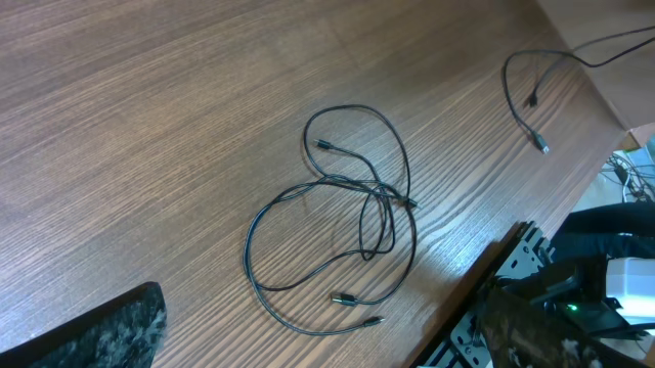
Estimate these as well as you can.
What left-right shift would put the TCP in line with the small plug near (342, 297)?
1.7 centimeters right.

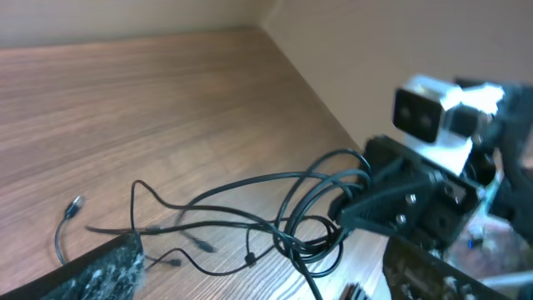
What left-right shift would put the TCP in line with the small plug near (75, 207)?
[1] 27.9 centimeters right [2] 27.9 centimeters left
2

